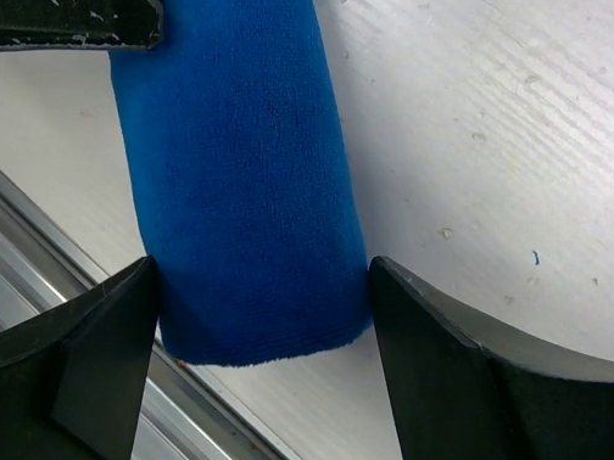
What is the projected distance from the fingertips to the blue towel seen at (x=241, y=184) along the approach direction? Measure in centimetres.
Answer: Approx. 1.0 centimeters.
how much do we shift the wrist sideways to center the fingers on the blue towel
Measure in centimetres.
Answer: Left: 0.6 centimeters.
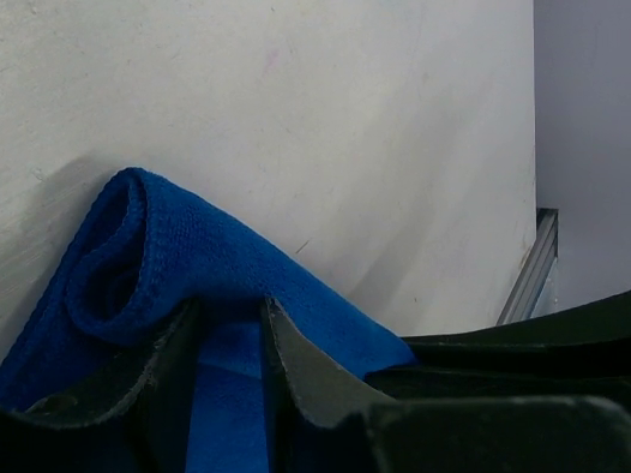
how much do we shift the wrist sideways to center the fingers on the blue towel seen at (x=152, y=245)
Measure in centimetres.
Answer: Left: 1.9 centimeters.
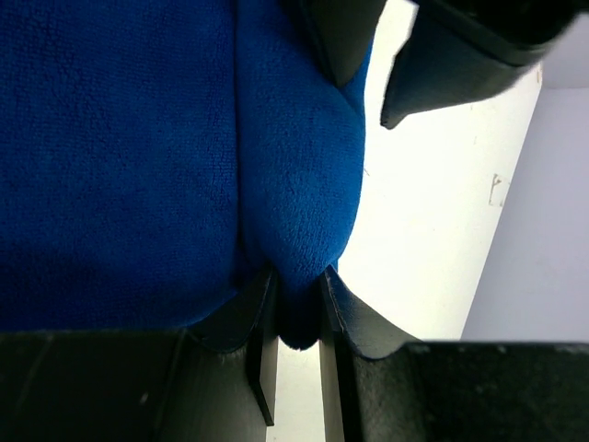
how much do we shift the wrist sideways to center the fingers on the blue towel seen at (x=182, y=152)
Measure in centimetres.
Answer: Left: 4.1 centimeters.
